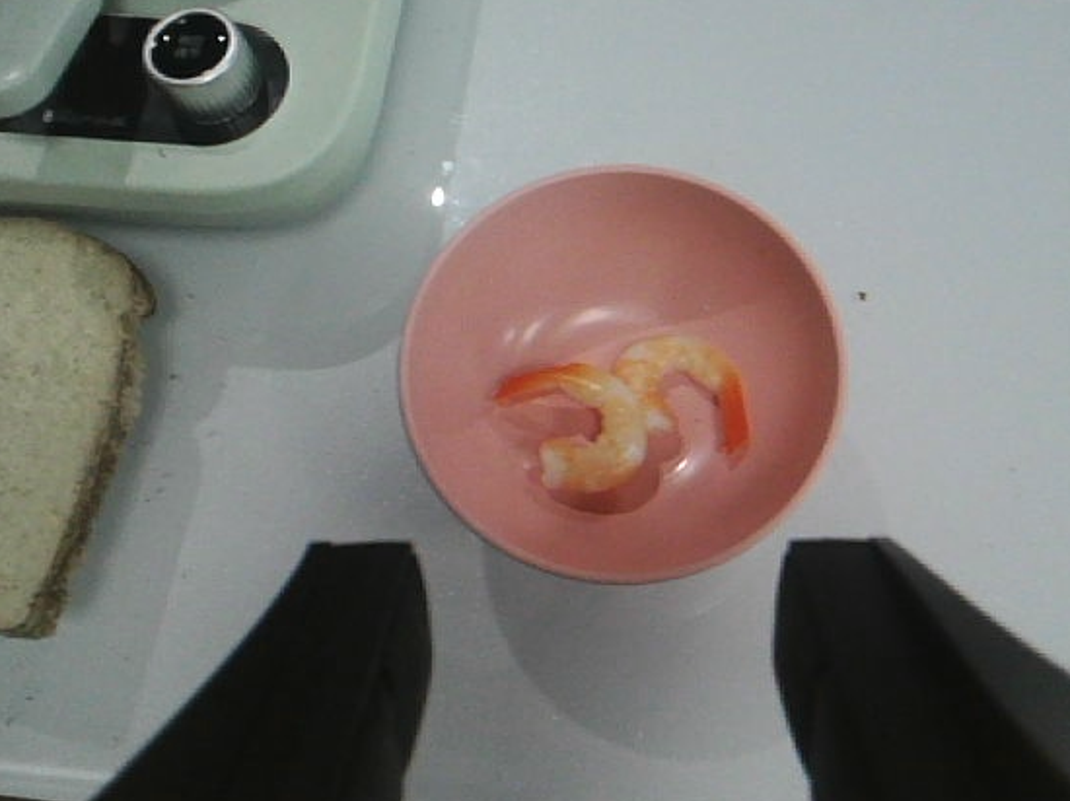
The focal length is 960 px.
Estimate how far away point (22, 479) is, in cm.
31.6
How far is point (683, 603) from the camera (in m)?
0.320
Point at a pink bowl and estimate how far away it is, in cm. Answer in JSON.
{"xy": [592, 261], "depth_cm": 34.0}
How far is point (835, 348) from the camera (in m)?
0.291
